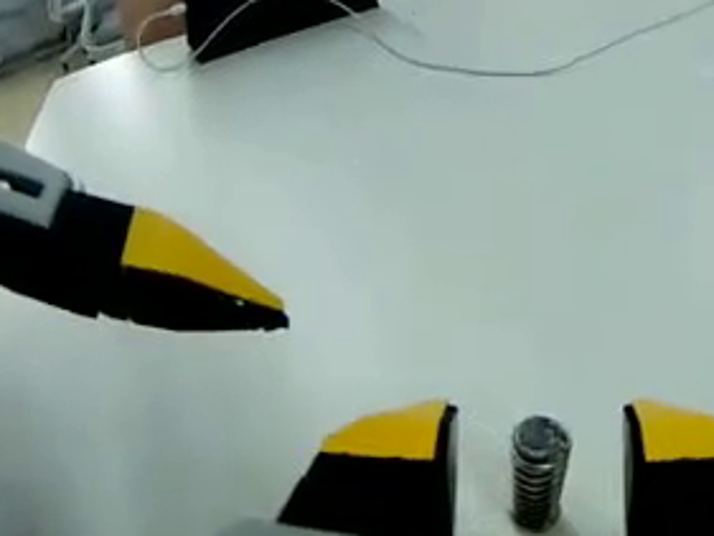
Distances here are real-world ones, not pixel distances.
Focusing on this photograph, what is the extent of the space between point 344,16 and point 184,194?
13.70 inches

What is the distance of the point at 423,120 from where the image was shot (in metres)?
0.360

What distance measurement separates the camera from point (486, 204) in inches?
11.08

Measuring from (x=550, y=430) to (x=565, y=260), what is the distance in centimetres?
13.7

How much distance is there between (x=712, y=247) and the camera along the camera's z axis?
22.1cm

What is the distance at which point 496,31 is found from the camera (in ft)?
1.562

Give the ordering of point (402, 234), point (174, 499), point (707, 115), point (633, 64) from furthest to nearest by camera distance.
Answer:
point (633, 64) → point (707, 115) → point (402, 234) → point (174, 499)

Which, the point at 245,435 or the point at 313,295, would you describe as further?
the point at 313,295

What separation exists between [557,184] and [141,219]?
22.8cm

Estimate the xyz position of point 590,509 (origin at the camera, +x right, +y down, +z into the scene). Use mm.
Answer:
(69, 84, 154)

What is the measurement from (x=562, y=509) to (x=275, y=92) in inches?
15.12

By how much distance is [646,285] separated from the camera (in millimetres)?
216

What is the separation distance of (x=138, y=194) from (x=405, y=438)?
31.3 centimetres

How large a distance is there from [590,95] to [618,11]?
0.239 m

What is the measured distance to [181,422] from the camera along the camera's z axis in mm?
213

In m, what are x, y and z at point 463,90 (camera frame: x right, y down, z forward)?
(0.079, -0.135, 0.386)

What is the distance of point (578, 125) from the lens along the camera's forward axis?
323 millimetres

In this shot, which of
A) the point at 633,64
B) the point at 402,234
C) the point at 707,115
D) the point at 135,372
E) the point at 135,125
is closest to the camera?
the point at 135,372

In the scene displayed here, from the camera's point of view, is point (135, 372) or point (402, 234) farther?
point (402, 234)

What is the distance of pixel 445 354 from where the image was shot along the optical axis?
0.216 meters

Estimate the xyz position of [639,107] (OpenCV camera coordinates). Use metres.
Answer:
(0.198, -0.112, 0.328)

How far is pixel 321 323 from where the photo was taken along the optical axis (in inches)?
9.50
